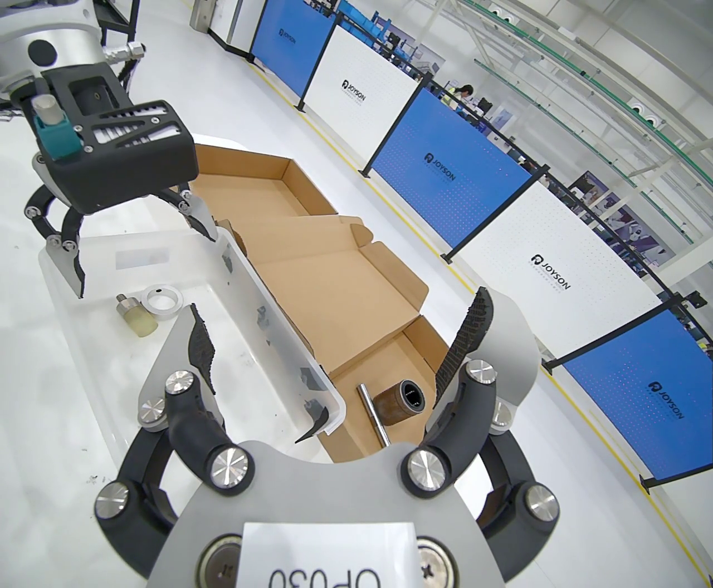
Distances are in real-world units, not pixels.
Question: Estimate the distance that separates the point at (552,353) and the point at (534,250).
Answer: 98.1 cm

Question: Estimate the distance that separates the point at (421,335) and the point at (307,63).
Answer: 402.9 cm

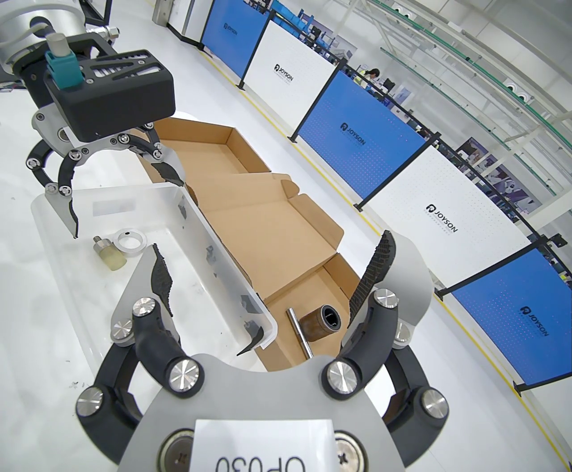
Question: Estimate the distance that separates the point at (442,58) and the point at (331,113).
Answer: 292.1 cm

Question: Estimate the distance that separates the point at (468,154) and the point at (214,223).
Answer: 467.7 cm

